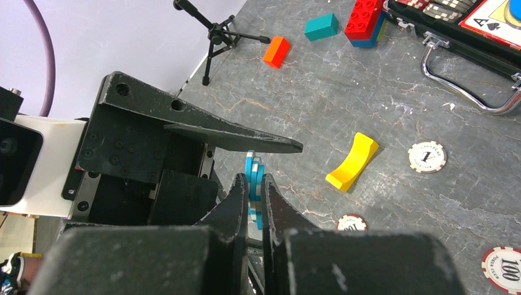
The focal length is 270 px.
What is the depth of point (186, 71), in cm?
75.4
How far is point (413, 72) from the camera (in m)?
0.344
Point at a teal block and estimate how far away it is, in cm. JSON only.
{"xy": [321, 29], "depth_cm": 43.3}
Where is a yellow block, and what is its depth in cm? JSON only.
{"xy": [342, 176], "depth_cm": 34.8}
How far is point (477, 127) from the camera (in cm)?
28.6
